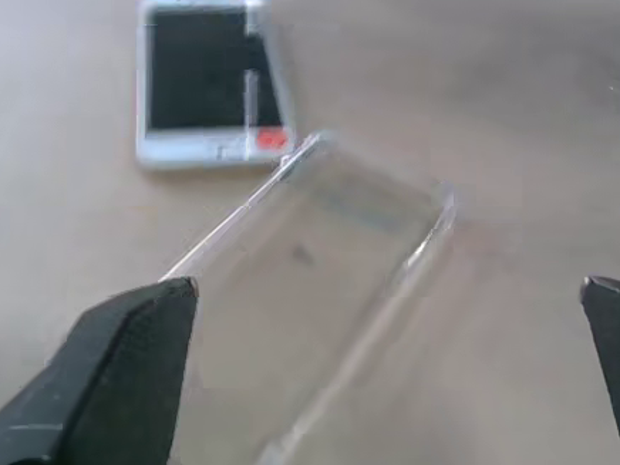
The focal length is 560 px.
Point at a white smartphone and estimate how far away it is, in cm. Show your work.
Pixel: (215, 107)
Edge pixels: (138, 80), (282, 77)
Apparent size = sqrt((282 - 138)^2 + (80 - 77)^2) = 144 px
Physical size: about 5.3 cm
Distance from the camera = focal length * physical size / apparent size = 560 * 5.3 / 144 = 20.6 cm
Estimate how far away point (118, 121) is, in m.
0.188
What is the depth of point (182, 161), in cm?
18.1
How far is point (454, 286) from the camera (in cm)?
17.0
